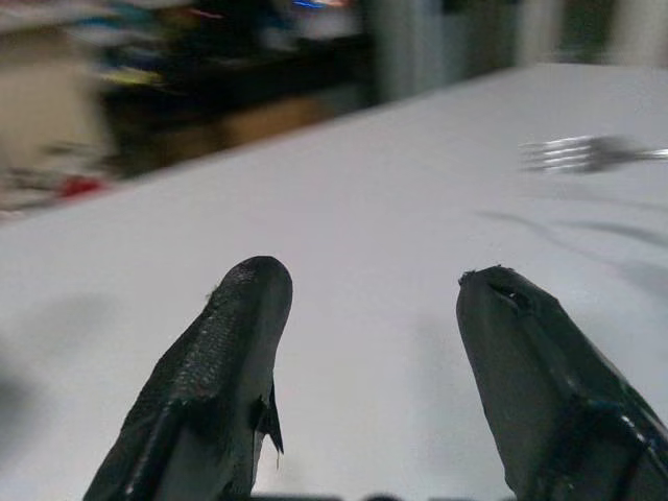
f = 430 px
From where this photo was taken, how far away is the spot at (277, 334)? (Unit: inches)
Maybe 3.6 inches.
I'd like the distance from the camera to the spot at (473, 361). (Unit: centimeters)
Roughly 9.7 centimeters from the viewpoint.
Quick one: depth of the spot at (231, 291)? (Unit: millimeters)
Looks like 81 millimeters.
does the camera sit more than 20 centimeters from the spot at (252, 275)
Nope
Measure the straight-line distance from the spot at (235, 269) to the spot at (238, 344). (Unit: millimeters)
About 26 millimeters.
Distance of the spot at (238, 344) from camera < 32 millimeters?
Nope
